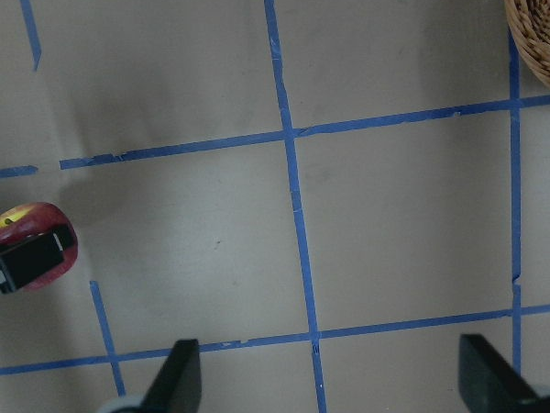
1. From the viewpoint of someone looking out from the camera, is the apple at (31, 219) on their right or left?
Left
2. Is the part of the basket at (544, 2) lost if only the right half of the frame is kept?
No
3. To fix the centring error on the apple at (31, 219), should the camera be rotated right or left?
Left
